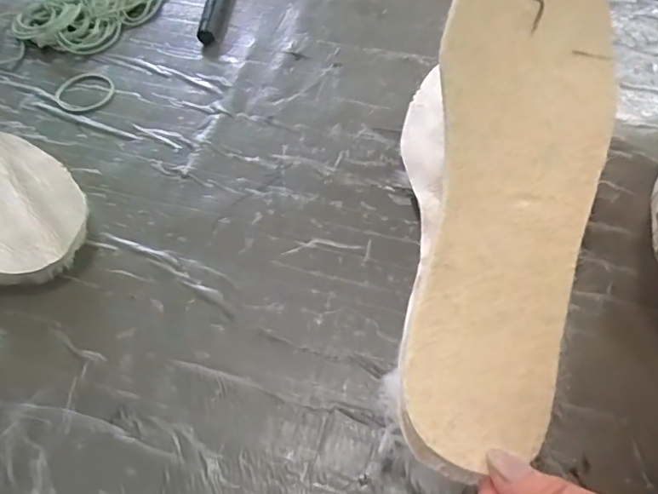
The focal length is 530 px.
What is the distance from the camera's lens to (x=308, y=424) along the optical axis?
25.9cm

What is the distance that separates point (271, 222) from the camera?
328 mm

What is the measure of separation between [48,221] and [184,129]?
114 millimetres

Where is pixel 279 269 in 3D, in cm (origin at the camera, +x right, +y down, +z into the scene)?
(-2.9, 1.3, 30.9)

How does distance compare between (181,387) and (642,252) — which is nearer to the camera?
(181,387)

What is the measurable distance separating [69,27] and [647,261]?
45.2 centimetres

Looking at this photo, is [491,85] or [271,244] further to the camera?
[271,244]

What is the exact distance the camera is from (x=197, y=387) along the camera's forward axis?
0.273m

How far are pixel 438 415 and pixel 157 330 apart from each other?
159 millimetres

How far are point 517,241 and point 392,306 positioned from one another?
78 mm

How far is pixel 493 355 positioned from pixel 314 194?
15.8 cm

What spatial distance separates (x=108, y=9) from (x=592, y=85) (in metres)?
0.382

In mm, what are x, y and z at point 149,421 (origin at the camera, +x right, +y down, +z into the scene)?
(-90, 87, 263)

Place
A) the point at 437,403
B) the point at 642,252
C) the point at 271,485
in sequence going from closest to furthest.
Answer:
the point at 437,403 → the point at 271,485 → the point at 642,252

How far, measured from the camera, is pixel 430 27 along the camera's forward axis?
43.0 centimetres

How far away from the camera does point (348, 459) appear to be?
0.817 ft

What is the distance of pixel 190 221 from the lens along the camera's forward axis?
1.081ft

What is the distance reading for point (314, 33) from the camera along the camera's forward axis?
429mm

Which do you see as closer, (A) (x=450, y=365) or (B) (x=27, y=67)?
(A) (x=450, y=365)

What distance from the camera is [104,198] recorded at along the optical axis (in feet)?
1.122

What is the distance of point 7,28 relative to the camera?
43.7cm

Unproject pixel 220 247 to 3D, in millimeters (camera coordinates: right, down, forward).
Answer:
(-66, 0, 319)

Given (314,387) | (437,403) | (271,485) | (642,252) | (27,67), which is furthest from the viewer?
(27,67)
